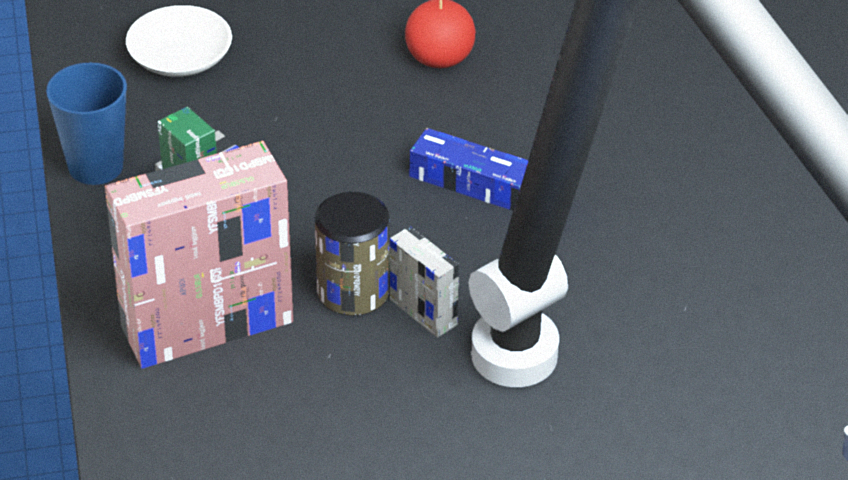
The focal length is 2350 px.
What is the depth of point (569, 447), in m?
2.25
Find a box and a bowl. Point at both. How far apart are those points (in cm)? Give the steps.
Box: pixel (467, 168), depth ≈ 248.3 cm
Bowl: pixel (179, 40), depth ≈ 268.9 cm
Offset in the image plane ≈ 36.0 cm
Depth offset = 268.9 - 248.3 = 20.6 cm
Total distance = √(offset in the image plane² + depth offset²) = √(36.0² + 20.6²) = 41.5 cm
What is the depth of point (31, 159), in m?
3.84
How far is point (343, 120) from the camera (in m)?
2.60
